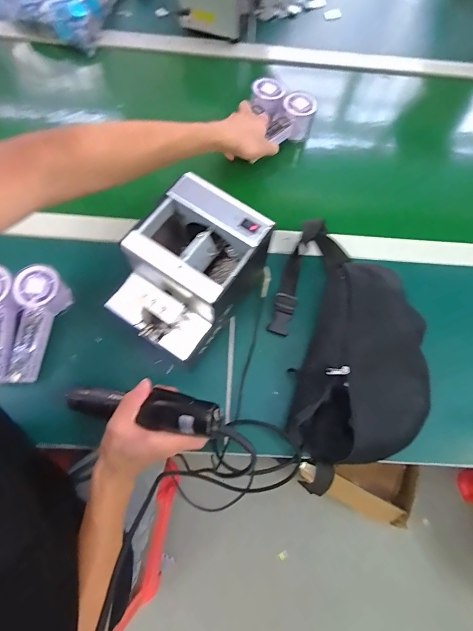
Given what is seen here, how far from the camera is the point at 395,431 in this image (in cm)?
41.6

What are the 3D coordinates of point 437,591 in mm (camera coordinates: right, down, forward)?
(661, 906, 1114)

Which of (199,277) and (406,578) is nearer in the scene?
(199,277)

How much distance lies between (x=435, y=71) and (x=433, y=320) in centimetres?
54.9

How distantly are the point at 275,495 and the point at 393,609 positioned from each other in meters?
0.499

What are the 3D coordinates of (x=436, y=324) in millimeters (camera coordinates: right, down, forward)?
(390, 17, 660)

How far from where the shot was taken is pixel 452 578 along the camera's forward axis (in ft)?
3.716

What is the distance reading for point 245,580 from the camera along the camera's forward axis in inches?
45.21

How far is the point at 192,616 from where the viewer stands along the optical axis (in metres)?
1.066

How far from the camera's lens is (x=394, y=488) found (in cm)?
93.5

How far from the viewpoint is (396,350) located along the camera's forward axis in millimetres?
439

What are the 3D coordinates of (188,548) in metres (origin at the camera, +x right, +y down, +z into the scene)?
(-0.167, 0.815, 1.185)

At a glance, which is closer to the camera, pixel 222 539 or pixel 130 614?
pixel 130 614

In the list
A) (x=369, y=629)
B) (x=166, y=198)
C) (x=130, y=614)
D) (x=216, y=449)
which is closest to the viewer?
(x=166, y=198)

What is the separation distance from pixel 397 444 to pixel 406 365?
0.099 meters

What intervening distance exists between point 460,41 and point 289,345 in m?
1.098

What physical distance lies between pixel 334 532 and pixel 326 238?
1.245 m

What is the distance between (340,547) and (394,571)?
7.31 inches

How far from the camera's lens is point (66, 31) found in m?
0.675

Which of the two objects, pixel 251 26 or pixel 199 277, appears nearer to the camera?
pixel 199 277

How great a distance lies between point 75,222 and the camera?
554 millimetres

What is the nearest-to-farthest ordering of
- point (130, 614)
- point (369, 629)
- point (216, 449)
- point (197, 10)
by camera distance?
1. point (216, 449)
2. point (197, 10)
3. point (130, 614)
4. point (369, 629)

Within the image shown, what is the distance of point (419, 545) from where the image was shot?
1.227m
